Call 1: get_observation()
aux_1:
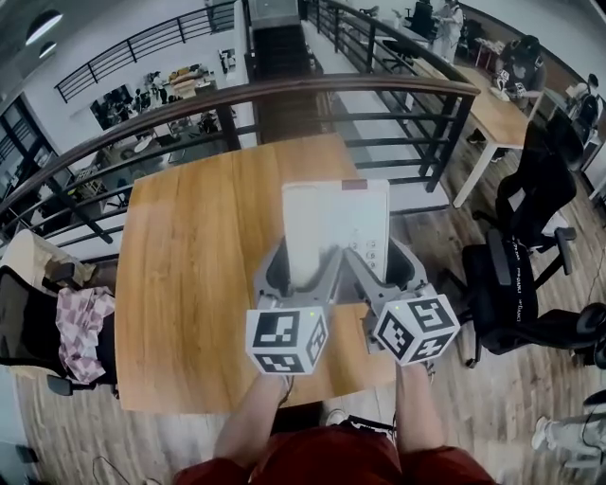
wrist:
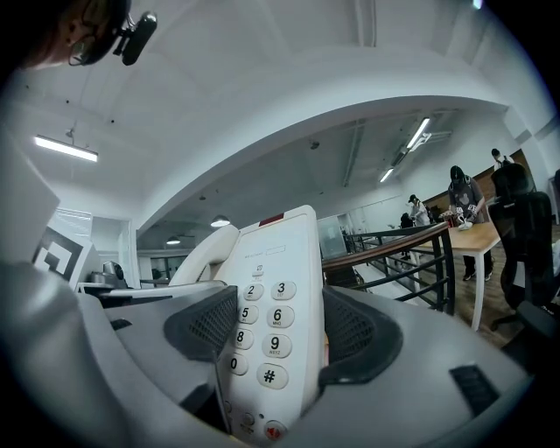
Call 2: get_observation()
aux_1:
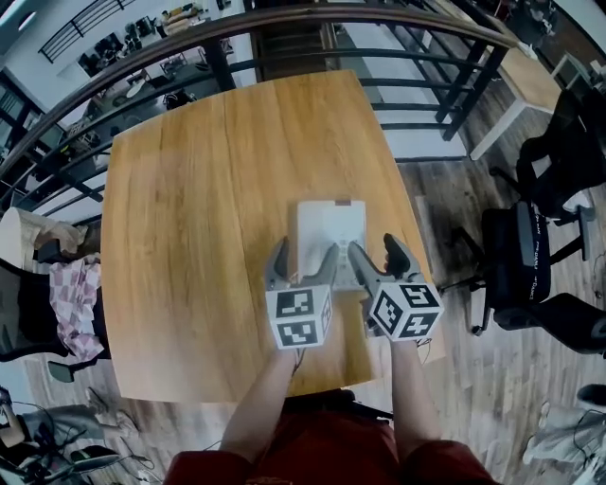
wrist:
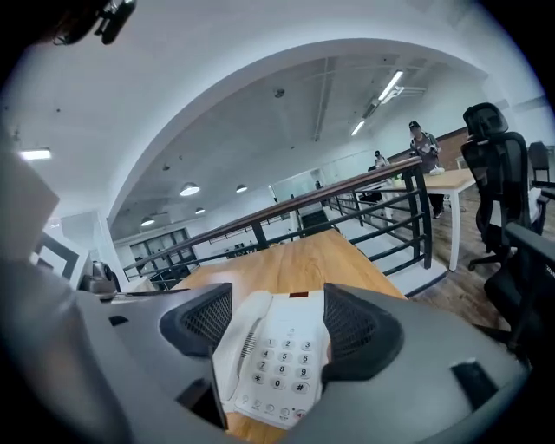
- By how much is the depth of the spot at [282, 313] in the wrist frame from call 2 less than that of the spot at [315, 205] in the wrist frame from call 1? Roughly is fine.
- 6.1 metres
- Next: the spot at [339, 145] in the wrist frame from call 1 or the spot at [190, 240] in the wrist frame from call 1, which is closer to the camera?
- the spot at [339, 145] in the wrist frame from call 1
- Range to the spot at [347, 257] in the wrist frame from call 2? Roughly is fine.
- roughly 0.4 metres
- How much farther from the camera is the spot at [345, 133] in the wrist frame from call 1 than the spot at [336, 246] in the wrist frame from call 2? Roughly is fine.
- 2.2 metres
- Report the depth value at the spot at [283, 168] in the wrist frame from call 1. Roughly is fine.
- roughly 3.6 metres
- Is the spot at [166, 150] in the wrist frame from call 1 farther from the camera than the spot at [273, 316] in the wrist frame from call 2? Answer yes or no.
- yes
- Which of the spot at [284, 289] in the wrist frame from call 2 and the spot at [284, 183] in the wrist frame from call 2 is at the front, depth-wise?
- the spot at [284, 289] in the wrist frame from call 2
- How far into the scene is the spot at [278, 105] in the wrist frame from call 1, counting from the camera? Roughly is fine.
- roughly 1.1 metres
